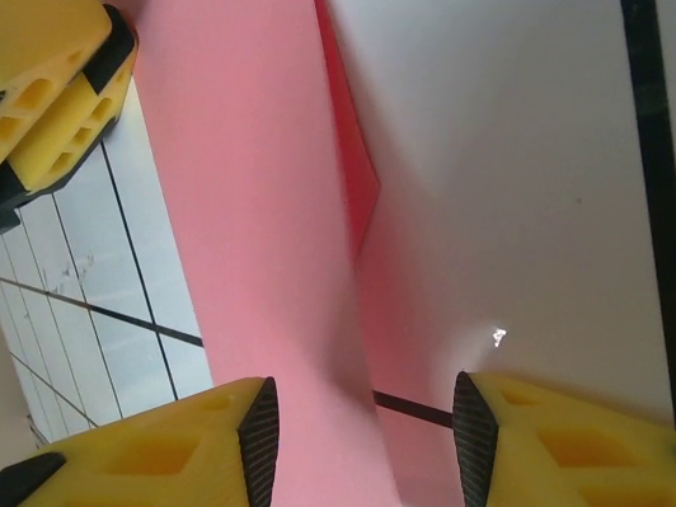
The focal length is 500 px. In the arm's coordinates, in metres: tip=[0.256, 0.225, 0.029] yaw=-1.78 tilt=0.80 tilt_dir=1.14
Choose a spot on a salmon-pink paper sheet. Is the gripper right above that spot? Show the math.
Salmon-pink paper sheet: at (242, 94)
Where the gripper would land: (427, 359)
Error right in the picture ≈ -0.058 m
Error up in the picture ≈ 0.053 m
Picture right, in the arm's axes = (cos(yaw), sin(yaw)) = (cos(-1.78), sin(-1.78)) = (-0.208, -0.978)
Picture up, in the arm's axes = (-sin(yaw), cos(yaw)) = (0.978, -0.208)
Move = error right * picture right + error up * picture up = -0.058 * (-0.208, -0.978) + 0.053 * (0.978, -0.208) = (0.064, 0.046) m
Target = tip + move = (0.256, 0.225) + (0.064, 0.046) = (0.320, 0.271) m
Distance to move = sqrt(0.064^2 + 0.046^2) = 0.079 m
Lined up (within 0.02 m)? 0.079 >= 0.02, so no
